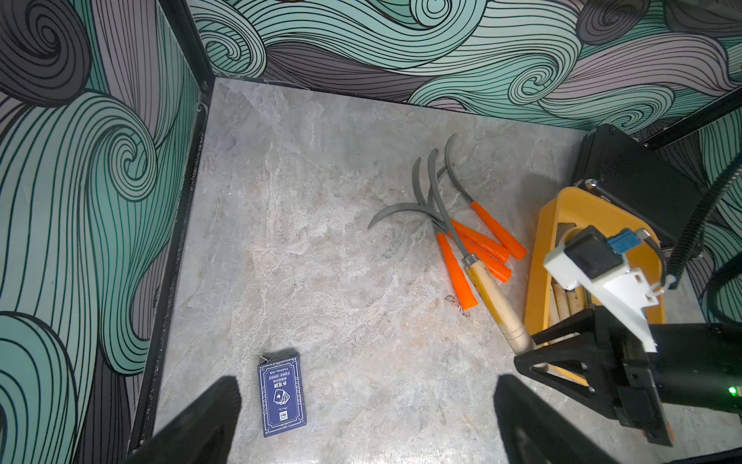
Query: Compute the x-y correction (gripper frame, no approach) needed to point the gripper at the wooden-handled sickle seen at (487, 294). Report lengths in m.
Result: 0.130 meters to the right, then 0.089 meters down
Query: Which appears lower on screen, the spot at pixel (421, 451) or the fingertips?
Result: The spot at pixel (421, 451)
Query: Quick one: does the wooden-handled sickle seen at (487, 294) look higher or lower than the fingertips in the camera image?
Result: Higher
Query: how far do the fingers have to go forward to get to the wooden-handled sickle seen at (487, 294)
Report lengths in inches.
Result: Approx. 6.3 inches
